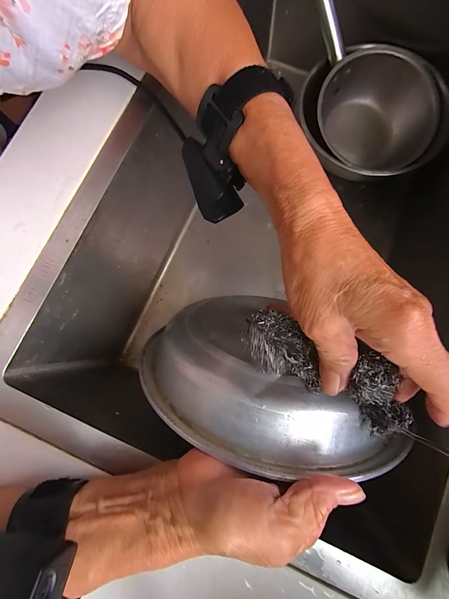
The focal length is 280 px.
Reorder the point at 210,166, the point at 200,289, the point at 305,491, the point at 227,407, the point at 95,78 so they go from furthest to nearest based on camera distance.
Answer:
the point at 200,289 → the point at 95,78 → the point at 210,166 → the point at 227,407 → the point at 305,491

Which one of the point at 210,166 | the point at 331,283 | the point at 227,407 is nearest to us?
the point at 331,283

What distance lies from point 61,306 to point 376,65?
1.839 feet

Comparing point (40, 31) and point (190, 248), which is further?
point (190, 248)

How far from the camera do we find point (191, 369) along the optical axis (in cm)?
22.4

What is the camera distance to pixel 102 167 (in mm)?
260

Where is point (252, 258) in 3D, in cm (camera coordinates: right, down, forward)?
(4.7, -7.1, 47.4)

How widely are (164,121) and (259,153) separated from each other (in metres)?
0.19

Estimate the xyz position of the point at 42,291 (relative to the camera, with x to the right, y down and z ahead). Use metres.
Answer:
(-0.157, -0.007, 0.240)

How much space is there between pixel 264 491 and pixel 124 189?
0.29m

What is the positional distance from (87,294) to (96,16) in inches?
8.71

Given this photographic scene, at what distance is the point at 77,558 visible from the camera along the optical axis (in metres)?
0.16

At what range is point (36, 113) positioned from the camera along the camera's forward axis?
27.0 centimetres

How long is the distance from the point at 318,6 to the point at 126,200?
0.40 metres

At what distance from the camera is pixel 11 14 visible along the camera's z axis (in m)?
0.14

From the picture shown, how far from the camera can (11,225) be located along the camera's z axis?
0.808 ft

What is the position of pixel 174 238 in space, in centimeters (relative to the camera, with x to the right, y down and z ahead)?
(-8.2, -9.9, 45.4)

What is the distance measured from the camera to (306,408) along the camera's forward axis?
7.59 inches

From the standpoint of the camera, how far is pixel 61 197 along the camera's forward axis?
25.5 cm

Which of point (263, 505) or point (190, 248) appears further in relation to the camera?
point (190, 248)

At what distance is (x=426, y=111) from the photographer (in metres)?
0.44

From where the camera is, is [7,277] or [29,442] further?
[7,277]

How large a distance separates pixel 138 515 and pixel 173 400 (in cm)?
7.9
